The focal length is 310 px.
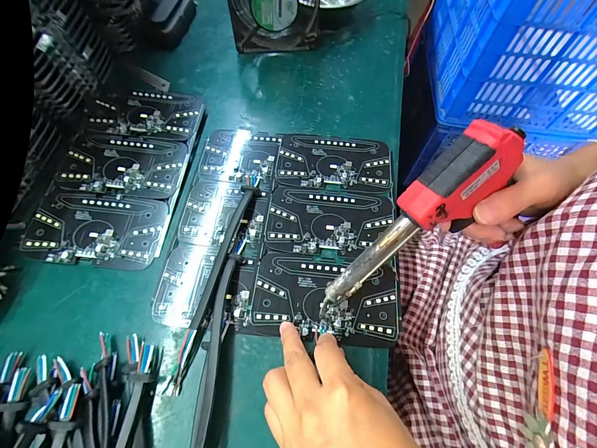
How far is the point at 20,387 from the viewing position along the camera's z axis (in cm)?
24.2

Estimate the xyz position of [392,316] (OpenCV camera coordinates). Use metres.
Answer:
(0.083, 0.082, 0.274)

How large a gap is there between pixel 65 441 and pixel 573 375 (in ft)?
1.088

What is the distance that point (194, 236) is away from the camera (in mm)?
313

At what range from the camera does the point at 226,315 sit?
0.275 meters

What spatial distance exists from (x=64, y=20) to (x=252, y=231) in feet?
1.060

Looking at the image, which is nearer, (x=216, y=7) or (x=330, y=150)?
(x=330, y=150)

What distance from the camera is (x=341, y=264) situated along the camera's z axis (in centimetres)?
29.7

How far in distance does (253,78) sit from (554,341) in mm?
436

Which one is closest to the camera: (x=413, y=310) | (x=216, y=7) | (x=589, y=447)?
(x=589, y=447)

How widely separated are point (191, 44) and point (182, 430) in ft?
1.584

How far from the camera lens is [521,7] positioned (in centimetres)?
57.1

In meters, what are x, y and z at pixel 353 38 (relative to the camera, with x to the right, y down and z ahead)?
(0.085, -0.286, 0.475)

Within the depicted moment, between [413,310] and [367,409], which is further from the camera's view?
[413,310]

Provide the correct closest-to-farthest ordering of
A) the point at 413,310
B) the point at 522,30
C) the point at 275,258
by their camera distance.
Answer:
the point at 275,258
the point at 413,310
the point at 522,30

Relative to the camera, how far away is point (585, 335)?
0.175 meters

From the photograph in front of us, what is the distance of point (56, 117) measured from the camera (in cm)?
36.6

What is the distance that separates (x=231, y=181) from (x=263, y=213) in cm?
6.0

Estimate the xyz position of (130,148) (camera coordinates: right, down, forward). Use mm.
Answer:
(-193, -87, 353)

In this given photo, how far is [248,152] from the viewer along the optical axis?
366 mm

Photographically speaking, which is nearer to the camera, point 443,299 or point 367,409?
point 367,409

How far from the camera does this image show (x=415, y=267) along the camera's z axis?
1.278ft

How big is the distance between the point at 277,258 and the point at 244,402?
0.124 meters
